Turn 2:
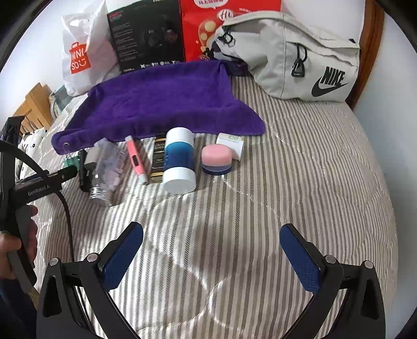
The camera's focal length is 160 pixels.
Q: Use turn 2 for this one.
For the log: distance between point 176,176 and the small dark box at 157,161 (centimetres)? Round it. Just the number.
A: 5
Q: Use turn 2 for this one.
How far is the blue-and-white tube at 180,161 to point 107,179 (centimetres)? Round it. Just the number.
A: 10
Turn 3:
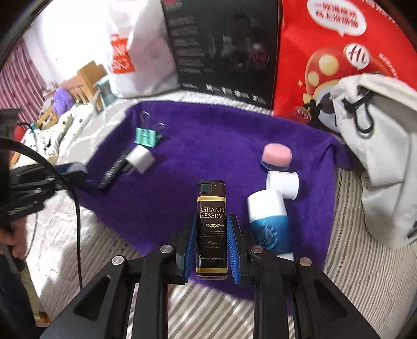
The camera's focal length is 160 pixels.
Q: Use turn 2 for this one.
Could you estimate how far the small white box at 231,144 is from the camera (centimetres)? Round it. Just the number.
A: 18
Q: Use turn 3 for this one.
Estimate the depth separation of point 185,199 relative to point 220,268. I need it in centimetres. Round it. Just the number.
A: 8
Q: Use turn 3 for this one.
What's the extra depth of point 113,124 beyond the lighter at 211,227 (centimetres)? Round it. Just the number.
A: 20
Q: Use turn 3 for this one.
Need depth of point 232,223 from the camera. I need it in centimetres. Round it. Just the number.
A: 10
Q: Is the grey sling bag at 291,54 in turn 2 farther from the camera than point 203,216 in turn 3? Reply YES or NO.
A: YES
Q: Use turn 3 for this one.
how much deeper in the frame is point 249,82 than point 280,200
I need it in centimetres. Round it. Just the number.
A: 10
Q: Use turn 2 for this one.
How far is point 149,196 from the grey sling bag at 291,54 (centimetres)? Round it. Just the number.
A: 31
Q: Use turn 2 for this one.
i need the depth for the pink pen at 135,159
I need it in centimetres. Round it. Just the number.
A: 19
